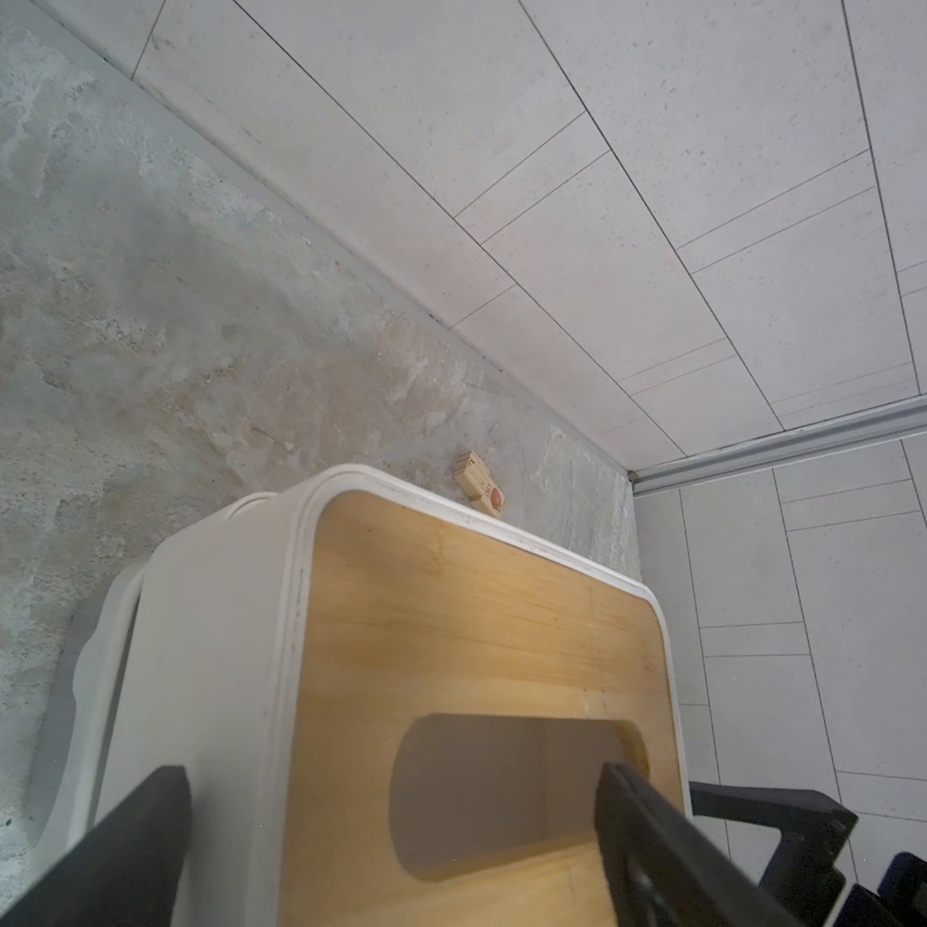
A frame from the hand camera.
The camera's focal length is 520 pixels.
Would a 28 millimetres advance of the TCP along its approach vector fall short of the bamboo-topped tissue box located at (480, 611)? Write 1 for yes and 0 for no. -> 1
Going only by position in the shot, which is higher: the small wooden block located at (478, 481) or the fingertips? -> The small wooden block located at (478, 481).
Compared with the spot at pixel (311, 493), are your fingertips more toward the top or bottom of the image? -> Bottom.
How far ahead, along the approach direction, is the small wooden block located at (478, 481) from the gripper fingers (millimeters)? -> 364 millimetres.
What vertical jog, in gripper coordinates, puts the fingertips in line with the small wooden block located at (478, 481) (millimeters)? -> Down: 123 millimetres.
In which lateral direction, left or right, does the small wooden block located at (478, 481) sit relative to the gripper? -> Right.
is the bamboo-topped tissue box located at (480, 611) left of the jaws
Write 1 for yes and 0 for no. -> 0
